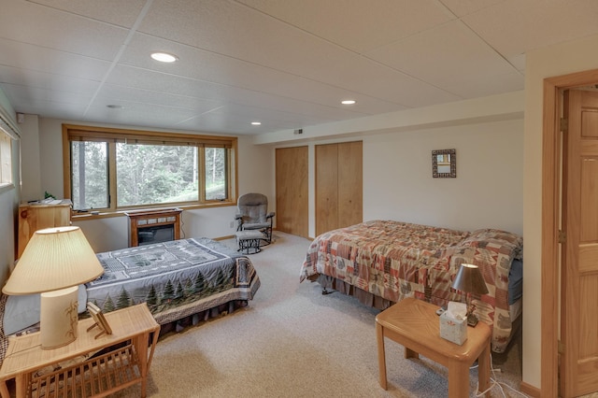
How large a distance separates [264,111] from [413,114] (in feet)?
6.26

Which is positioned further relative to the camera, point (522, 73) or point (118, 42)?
point (522, 73)

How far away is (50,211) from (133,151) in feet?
7.06

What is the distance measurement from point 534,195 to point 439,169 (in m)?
2.35

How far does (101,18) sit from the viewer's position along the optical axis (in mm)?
1473

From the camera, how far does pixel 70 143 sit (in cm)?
465

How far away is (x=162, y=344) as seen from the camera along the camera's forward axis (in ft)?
8.37

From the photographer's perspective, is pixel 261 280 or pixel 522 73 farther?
pixel 261 280

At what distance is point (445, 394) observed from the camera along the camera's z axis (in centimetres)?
194

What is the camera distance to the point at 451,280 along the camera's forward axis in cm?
241

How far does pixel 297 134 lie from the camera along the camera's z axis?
5414mm

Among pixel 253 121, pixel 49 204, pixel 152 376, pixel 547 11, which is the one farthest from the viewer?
pixel 253 121

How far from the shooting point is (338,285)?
332 cm

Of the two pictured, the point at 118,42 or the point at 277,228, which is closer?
the point at 118,42

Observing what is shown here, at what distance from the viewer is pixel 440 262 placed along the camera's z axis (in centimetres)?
257

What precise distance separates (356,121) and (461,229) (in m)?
2.10

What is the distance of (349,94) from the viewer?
2996mm

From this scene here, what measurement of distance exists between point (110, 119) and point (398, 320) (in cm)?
475

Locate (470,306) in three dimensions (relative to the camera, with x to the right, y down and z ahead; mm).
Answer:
(1302, 819, 2232)

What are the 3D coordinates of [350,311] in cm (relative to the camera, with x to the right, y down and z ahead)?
(55, 119, 311)

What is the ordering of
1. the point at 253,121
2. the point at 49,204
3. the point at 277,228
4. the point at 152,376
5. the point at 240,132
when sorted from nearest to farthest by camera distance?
the point at 152,376 → the point at 49,204 → the point at 253,121 → the point at 240,132 → the point at 277,228

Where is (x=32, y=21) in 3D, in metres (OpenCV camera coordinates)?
(-1.37, -0.91, 1.51)

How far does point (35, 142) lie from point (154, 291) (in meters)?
3.25
